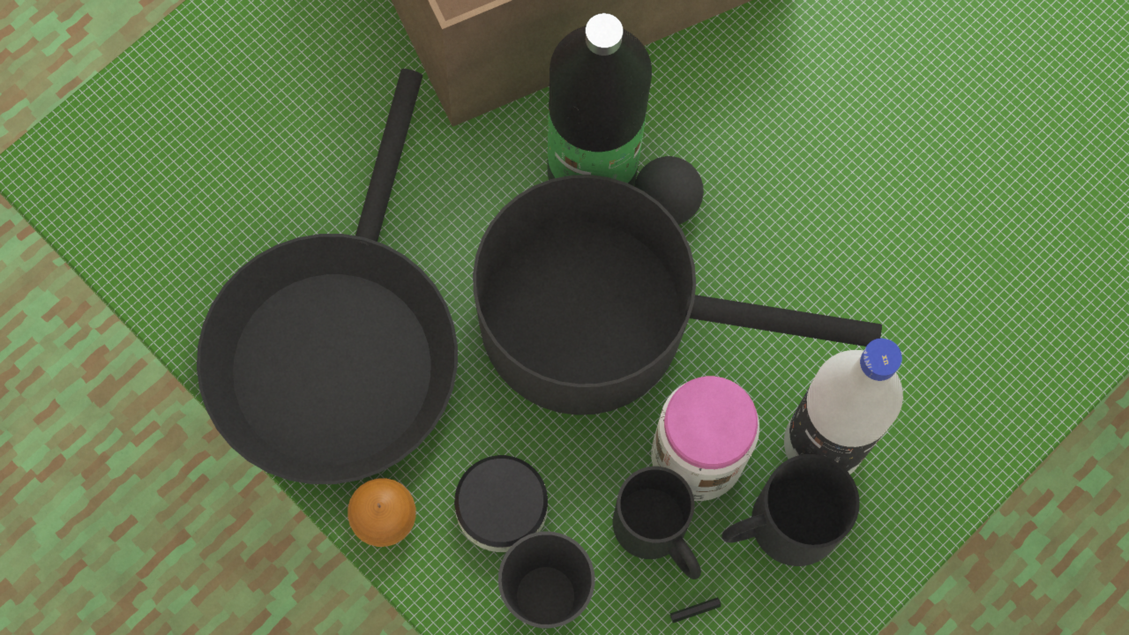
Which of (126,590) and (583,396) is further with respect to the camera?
(126,590)

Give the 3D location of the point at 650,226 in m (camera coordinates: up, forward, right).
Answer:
(0.085, 1.733, 0.080)

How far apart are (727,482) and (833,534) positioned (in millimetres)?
125

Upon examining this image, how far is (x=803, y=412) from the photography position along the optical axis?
1608 mm

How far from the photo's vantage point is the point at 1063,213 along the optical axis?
1.805 metres

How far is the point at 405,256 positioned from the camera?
1734 mm

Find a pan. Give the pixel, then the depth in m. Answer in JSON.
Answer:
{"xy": [332, 344], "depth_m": 1.750}

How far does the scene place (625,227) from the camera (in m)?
1.776

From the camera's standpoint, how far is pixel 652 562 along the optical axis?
1700 millimetres

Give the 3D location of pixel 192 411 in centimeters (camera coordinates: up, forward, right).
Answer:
(-13.2, 261.3, -52.4)

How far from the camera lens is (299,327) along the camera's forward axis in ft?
5.756

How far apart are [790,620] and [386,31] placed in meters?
0.699

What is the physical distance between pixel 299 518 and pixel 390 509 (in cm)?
94.9

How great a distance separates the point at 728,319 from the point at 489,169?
0.309m

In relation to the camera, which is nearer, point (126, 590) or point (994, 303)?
point (994, 303)

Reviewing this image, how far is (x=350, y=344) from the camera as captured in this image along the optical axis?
5.743ft

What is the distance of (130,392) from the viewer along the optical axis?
2.619 metres

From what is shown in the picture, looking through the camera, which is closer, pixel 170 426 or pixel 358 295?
pixel 358 295

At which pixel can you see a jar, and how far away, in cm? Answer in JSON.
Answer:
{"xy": [706, 435], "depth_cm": 159.0}
